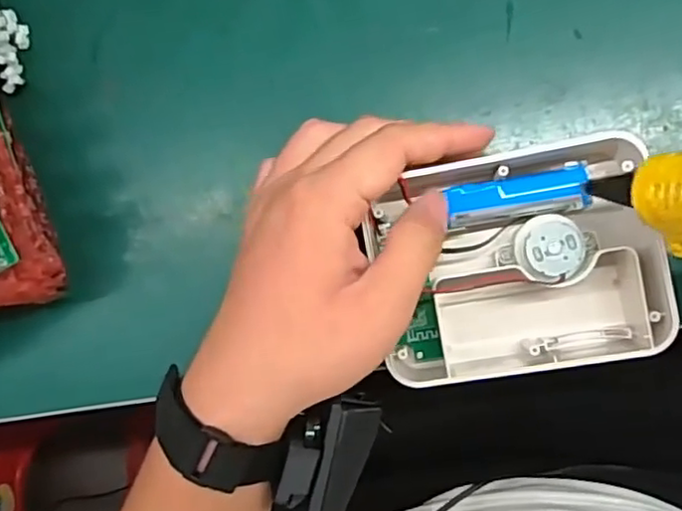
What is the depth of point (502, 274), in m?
0.29
